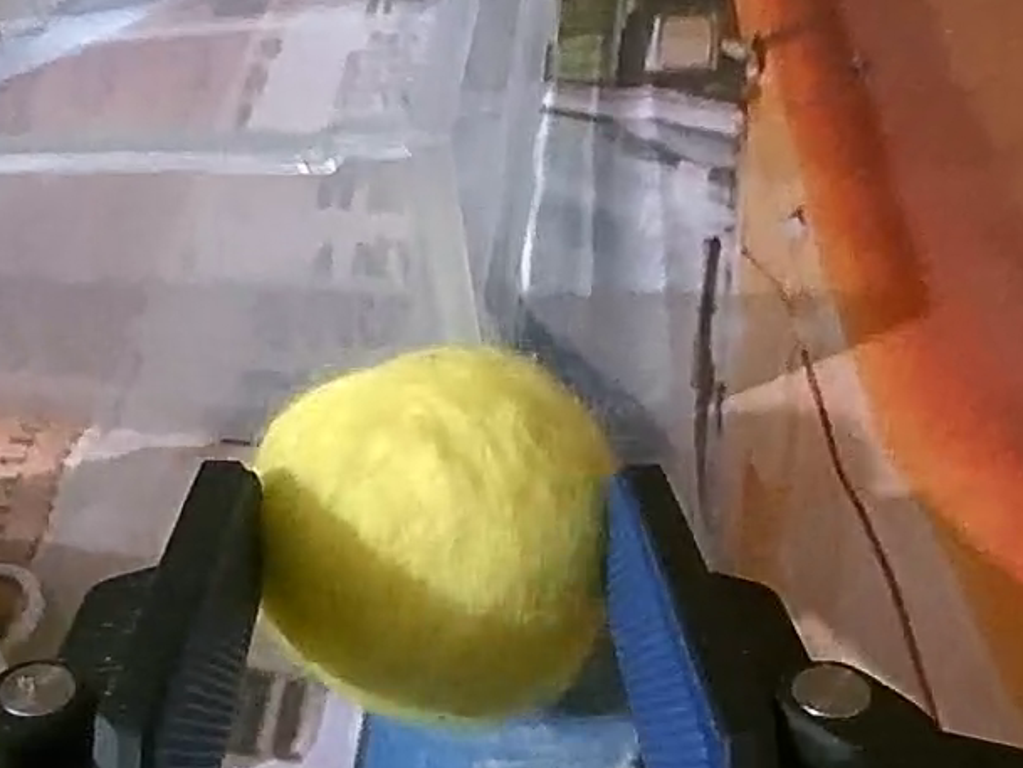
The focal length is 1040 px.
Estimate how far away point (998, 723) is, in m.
0.12
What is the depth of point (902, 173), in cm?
21.0
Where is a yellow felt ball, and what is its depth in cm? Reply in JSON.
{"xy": [429, 483], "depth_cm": 11.5}
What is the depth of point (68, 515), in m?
0.18
